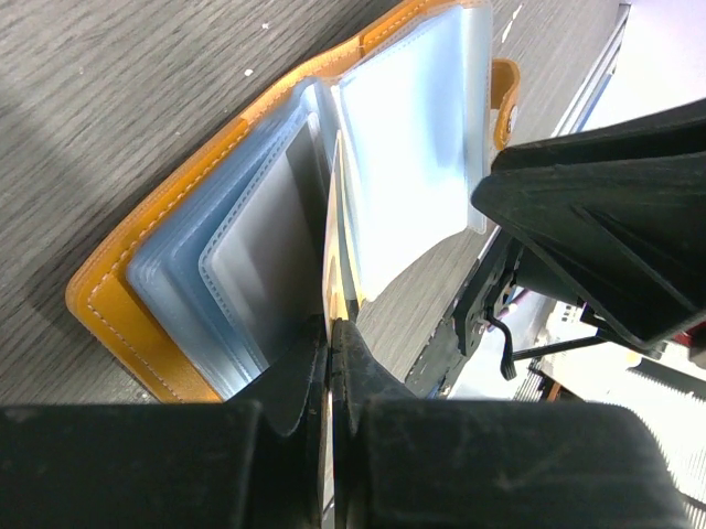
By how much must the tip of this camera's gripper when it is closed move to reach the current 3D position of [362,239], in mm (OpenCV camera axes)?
(12, -27, 17)

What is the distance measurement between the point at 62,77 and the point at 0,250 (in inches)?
1.27

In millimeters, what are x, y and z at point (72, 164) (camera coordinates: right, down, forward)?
(-52, -19, 86)

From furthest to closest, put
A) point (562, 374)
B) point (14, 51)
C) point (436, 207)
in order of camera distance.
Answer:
point (562, 374) > point (436, 207) > point (14, 51)

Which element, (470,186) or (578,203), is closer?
(578,203)

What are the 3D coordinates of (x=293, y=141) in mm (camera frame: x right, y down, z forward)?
(-15, -30, 118)

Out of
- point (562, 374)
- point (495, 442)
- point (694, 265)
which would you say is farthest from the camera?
point (562, 374)

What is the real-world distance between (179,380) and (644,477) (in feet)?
0.341

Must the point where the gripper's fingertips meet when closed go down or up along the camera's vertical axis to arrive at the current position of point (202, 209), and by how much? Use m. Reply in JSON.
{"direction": "up", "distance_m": 0.030}

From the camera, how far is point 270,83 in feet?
0.399

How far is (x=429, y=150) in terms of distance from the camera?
6.70 inches

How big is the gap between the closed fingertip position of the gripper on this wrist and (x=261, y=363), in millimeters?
29

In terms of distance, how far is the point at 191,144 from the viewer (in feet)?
0.353

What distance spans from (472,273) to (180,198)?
10.90 inches

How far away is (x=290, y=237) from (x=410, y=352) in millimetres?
184

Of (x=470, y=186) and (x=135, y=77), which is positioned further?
(x=470, y=186)

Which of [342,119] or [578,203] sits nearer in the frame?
[342,119]

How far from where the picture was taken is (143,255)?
9.4 centimetres

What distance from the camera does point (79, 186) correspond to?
3.50 inches

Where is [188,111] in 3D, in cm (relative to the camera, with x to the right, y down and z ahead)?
(-3.7, -3.4, 10.4)

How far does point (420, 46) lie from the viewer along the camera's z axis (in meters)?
0.143

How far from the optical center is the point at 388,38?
14.0cm

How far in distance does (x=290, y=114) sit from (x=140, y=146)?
38mm

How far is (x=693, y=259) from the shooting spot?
15.4 centimetres

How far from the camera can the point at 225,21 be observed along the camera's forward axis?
4.10 inches

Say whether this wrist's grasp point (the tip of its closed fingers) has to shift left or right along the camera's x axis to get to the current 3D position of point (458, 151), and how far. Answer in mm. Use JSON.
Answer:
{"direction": "right", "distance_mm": 49}

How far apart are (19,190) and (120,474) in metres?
0.071
